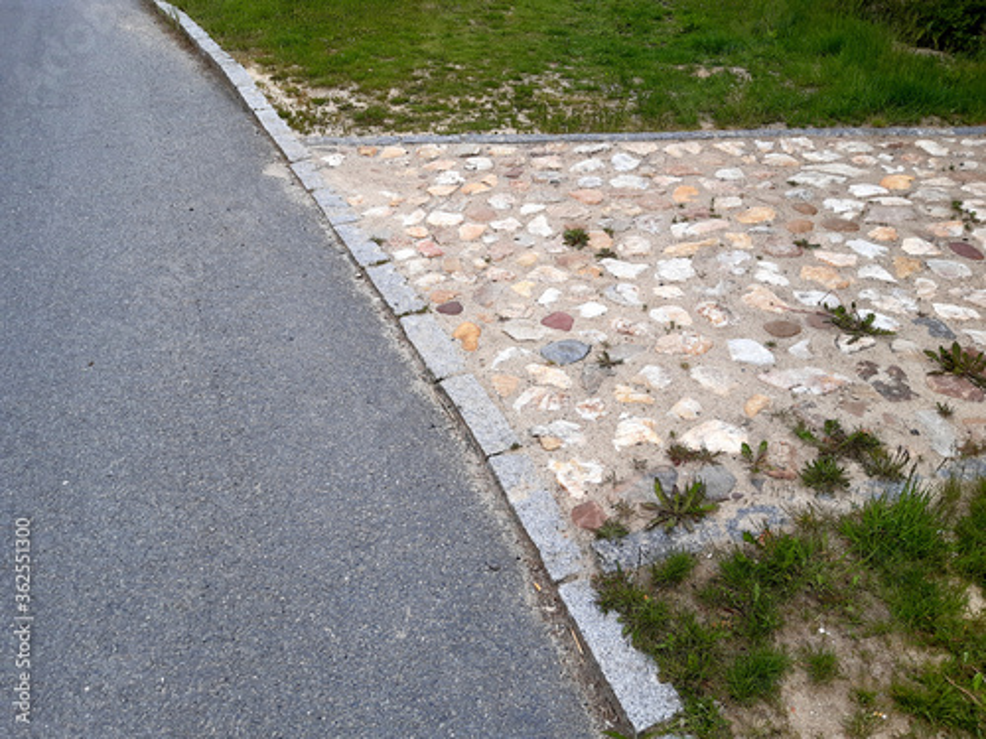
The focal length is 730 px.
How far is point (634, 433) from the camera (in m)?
3.572
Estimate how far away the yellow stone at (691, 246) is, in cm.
514.8
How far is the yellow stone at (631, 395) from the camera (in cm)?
381.4
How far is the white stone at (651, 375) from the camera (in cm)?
393.9
